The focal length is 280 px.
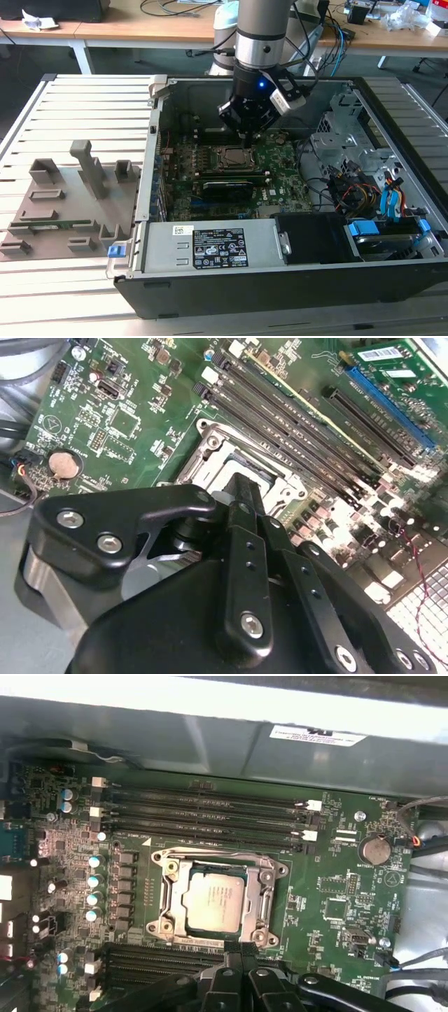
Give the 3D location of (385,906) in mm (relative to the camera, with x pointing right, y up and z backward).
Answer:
(127, -47, -216)

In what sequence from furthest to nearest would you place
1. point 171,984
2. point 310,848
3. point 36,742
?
1. point 310,848
2. point 36,742
3. point 171,984

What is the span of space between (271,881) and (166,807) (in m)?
0.096

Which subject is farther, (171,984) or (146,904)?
(146,904)

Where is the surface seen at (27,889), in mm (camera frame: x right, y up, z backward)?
(-147, -32, -205)

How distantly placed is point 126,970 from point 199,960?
0.195 ft

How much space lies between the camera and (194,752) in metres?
0.149

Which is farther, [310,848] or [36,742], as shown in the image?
[310,848]

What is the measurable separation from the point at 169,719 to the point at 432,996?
28.9 cm

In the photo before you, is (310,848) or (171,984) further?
(310,848)

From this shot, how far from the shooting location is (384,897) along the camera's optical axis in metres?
0.215

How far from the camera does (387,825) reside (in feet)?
0.687

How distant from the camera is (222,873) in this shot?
0.209 metres

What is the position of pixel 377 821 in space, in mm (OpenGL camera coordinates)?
(116, 19, -209)

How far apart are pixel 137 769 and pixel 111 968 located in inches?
6.19

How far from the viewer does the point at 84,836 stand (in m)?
0.211

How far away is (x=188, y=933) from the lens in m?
0.216

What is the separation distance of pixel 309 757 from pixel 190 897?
0.131m

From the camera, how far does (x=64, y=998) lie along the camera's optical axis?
0.745 feet

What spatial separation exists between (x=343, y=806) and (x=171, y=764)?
131mm

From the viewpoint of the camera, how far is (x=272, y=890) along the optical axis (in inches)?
8.34

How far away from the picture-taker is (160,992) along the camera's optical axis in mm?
98

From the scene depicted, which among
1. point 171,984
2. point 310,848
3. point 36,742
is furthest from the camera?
point 310,848
